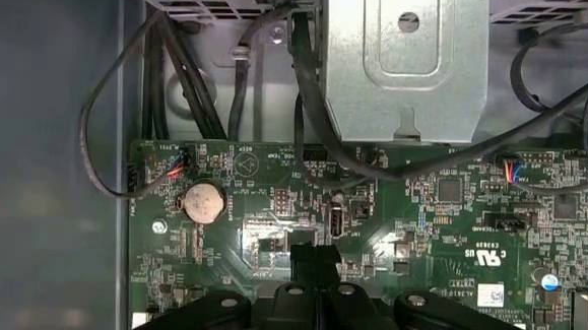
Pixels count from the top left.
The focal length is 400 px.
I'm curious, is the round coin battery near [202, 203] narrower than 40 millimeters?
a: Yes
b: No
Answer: a
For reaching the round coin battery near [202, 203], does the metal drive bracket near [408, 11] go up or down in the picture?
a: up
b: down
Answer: b
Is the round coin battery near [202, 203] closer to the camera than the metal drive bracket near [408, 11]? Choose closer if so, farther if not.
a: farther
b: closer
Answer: a
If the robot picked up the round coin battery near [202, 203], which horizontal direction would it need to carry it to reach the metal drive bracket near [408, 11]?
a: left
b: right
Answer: b
